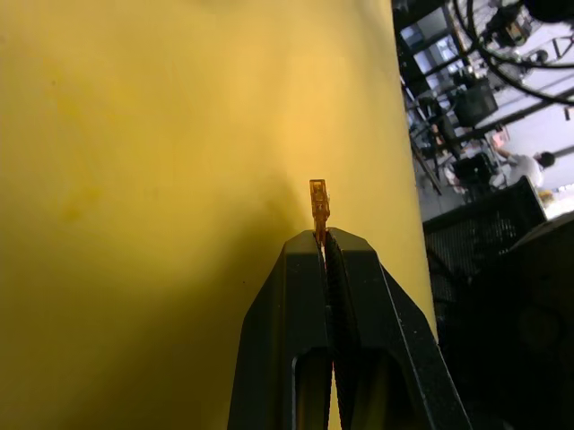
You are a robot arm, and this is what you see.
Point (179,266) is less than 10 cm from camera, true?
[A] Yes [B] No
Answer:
A
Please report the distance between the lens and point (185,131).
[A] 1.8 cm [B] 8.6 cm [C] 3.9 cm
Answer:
B
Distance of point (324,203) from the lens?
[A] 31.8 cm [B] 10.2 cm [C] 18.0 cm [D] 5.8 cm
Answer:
B
